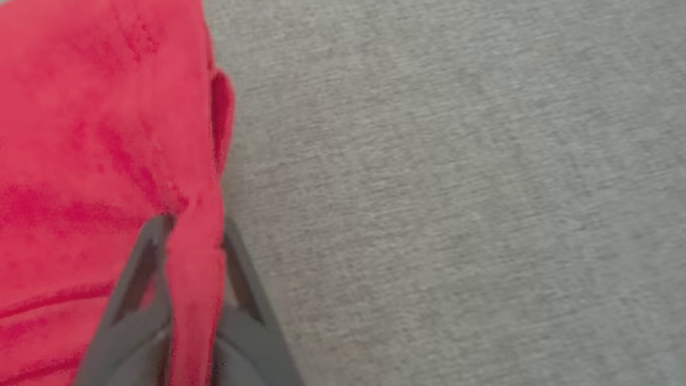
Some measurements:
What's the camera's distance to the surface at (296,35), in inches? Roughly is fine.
It's 6 in away.

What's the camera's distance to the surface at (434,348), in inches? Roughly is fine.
It's 5 in away.

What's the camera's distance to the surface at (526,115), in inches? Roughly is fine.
It's 6 in away.

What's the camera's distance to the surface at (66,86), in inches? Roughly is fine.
It's 6 in away.

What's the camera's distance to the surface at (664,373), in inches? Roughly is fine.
It's 5 in away.

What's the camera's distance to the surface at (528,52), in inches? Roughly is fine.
It's 7 in away.

